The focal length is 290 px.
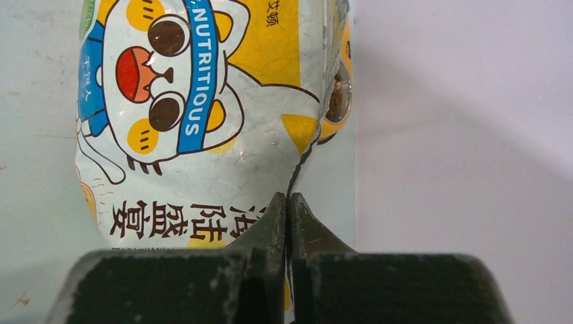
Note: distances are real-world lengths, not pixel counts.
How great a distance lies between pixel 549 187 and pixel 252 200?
1.927ft

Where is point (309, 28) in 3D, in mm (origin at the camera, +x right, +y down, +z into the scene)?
(11, -74, 160)

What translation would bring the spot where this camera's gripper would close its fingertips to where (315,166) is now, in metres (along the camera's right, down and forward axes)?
(0.054, -0.010, 0.449)

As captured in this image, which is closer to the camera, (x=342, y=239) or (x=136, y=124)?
(x=136, y=124)

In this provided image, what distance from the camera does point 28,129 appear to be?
0.851ft

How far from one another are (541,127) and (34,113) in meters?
0.725

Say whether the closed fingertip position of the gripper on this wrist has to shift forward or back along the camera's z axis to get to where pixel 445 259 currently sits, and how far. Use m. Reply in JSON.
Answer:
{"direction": "back", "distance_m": 0.116}

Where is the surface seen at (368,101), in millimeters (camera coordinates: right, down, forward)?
(198, -151, 722)

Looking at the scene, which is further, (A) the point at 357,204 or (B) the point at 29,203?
(A) the point at 357,204

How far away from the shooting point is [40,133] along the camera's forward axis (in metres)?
0.266

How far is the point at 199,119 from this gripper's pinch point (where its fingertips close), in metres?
0.070

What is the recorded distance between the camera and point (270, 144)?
16.4 centimetres

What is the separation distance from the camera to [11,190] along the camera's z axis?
252mm

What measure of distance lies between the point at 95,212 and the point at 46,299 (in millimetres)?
160

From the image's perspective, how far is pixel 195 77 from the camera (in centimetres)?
17.1

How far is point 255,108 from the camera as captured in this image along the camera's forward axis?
16.6cm

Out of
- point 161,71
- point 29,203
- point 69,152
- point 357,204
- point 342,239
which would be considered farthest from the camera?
point 357,204

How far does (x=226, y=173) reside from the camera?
0.167 metres

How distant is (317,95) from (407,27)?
620 mm

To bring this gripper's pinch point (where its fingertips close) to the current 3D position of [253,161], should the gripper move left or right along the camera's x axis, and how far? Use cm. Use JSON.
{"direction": "left", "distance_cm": 2.0}

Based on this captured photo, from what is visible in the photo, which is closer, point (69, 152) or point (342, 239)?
point (69, 152)

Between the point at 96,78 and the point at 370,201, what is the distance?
0.648 metres

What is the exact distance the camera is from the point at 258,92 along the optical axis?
6.51 inches

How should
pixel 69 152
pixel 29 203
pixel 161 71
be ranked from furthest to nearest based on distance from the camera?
pixel 69 152
pixel 29 203
pixel 161 71

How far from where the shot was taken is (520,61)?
1.733 ft

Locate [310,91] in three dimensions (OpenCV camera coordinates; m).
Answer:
(0.012, -0.039, 0.161)

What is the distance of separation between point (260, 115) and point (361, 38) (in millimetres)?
663
